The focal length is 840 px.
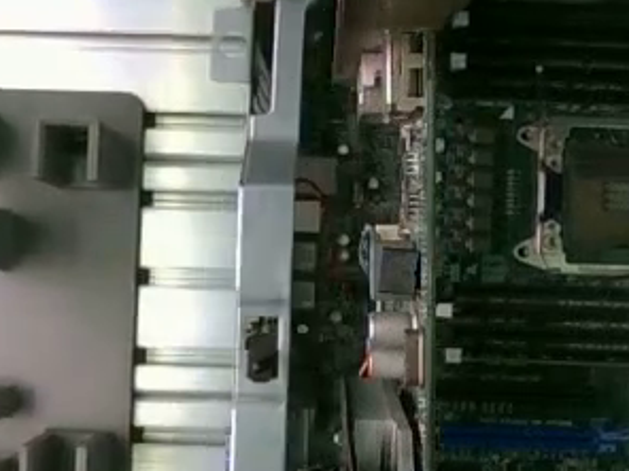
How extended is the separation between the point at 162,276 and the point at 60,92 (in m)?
0.106

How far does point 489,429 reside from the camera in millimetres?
390

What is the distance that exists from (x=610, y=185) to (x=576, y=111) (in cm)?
3.9

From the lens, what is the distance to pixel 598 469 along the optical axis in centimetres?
38.9

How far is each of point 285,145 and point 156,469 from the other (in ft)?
0.717

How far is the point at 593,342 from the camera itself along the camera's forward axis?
0.391m

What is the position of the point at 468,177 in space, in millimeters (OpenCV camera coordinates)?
(73, -28, 396)

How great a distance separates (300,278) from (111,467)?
134 mm

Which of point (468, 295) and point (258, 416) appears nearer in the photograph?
point (258, 416)

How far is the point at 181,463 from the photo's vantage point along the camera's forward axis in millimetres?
415

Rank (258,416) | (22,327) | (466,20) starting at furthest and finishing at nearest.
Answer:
(22,327)
(466,20)
(258,416)

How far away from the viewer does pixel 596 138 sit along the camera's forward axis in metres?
0.397

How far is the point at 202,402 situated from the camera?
416mm

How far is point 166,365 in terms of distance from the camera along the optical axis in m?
0.418

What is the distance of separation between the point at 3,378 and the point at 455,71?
26.7 centimetres

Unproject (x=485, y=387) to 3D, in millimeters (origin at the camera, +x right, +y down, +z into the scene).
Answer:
(81, 72, 392)

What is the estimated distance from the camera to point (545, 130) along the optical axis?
39.7cm

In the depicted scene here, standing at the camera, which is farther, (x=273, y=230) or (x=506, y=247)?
(x=506, y=247)

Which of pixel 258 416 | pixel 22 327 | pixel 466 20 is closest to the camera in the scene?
pixel 258 416

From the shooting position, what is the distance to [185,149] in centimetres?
42.4

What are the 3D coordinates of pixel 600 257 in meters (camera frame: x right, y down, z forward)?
(0.136, 0.011, 0.393)

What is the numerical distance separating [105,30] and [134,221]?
99 millimetres

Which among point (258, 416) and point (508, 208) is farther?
point (508, 208)
